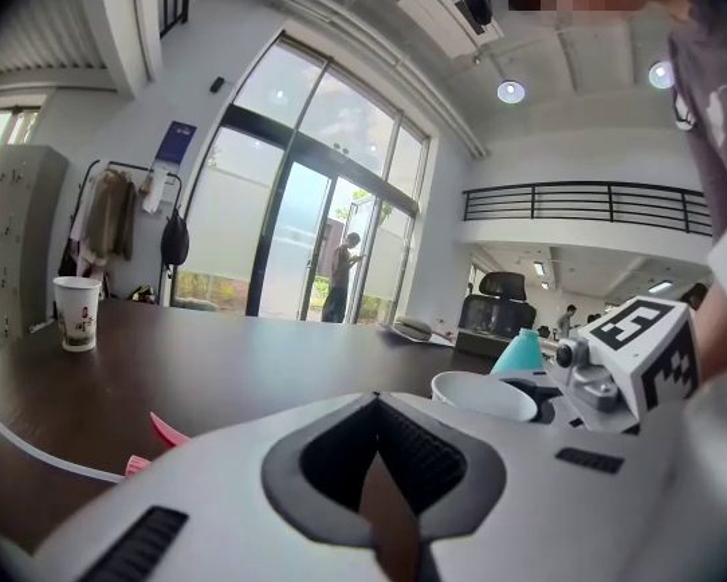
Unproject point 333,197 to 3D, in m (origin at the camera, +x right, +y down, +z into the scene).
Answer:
(-0.456, -1.389, 2.853)

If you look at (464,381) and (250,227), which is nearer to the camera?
(464,381)

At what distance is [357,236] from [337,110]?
6.781 feet

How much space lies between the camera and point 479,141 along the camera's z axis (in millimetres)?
3502

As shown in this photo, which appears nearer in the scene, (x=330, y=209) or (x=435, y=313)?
(x=330, y=209)

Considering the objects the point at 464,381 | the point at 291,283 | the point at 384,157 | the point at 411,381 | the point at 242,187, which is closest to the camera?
the point at 464,381

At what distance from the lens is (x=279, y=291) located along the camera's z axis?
2.607 meters

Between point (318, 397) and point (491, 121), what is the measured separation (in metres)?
6.209

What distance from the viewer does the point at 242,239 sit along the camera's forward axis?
222.3 cm

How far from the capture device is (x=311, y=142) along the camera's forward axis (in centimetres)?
236.9

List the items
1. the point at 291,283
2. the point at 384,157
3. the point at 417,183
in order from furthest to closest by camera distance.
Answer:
the point at 417,183, the point at 384,157, the point at 291,283

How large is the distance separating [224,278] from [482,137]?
5.979 m

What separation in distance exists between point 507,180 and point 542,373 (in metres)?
4.947

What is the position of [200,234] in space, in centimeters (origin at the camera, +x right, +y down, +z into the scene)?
(-186.1, -64.7, 193.1)

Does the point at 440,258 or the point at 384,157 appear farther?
the point at 440,258

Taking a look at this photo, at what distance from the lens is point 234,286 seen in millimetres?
2259

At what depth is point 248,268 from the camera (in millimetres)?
2324

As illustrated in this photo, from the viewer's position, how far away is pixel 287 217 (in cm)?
249.1

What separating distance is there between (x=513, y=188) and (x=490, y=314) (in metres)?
3.769

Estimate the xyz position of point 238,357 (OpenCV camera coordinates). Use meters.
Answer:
(-0.204, 0.107, 0.293)

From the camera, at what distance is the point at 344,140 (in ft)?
8.779

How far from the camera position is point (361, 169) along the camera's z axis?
2.859m

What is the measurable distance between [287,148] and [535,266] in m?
5.377
